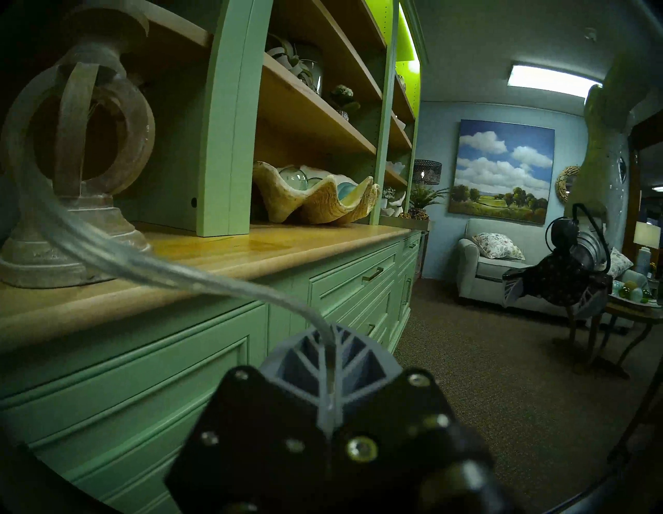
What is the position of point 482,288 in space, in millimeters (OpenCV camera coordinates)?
(1492, 298, 2376)

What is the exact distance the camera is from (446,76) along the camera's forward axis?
239.2 centimetres

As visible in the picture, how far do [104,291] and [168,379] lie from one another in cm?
11.2

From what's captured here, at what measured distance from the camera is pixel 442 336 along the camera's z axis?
70.15 inches

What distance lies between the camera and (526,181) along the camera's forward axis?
2.71 m

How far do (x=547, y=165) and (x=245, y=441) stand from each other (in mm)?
3808

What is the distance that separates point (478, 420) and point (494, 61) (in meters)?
2.89

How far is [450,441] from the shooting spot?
0.05m

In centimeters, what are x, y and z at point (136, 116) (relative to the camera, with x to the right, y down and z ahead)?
(-15.5, -11.2, 16.9)

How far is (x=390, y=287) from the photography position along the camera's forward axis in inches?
43.50

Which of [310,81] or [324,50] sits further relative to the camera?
[324,50]

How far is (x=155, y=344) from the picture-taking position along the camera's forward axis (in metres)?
0.19

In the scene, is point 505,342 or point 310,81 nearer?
point 310,81

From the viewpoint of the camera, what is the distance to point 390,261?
1032 mm

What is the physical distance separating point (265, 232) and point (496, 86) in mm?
3246

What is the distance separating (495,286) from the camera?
2.31 meters

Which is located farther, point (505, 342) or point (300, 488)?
point (505, 342)

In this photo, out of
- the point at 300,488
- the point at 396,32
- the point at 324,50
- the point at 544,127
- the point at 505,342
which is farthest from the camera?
the point at 544,127

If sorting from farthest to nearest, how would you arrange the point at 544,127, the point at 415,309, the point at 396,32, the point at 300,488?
the point at 544,127, the point at 415,309, the point at 396,32, the point at 300,488

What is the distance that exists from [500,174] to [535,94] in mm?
1013

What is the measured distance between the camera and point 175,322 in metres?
0.20

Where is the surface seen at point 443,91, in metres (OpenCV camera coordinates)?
(1.344, -1.982, 2.723)

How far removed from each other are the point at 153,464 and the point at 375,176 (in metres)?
1.19
